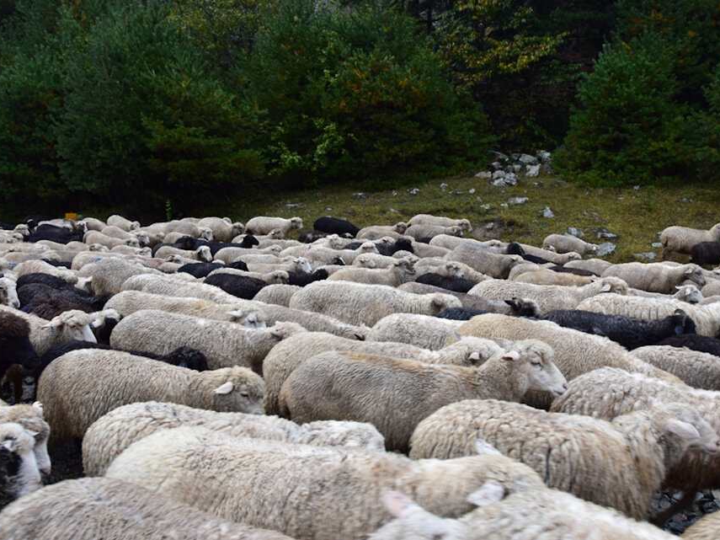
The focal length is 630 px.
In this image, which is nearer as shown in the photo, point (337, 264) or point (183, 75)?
point (337, 264)

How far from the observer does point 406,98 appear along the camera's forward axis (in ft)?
79.8

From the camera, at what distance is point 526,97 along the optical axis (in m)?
28.0

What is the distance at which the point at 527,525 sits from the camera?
296 centimetres

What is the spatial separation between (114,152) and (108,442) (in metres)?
19.4

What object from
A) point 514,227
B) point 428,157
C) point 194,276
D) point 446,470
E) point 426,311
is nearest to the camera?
point 446,470

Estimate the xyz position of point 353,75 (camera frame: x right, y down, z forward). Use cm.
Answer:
(-26, -758, 2441)

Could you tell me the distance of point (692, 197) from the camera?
66.0ft

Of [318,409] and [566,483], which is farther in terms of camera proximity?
[318,409]

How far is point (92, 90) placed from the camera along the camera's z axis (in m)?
22.4

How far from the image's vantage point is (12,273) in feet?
37.3

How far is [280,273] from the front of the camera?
10903mm

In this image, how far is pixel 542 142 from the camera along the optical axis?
1075 inches

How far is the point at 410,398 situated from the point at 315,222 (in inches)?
587

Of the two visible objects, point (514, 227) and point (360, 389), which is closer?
point (360, 389)

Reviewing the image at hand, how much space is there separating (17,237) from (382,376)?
53.4 ft

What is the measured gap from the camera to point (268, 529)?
3.44 m

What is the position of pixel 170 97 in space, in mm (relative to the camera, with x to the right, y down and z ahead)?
(-6618, -6031, 21950)

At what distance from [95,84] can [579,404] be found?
871 inches

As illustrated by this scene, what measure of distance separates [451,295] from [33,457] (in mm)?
6071

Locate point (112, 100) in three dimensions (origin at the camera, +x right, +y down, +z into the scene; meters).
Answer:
(-8.82, -6.03, 22.41)

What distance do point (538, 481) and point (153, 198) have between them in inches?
865

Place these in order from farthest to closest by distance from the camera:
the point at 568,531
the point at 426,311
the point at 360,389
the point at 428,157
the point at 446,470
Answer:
the point at 428,157, the point at 426,311, the point at 360,389, the point at 446,470, the point at 568,531
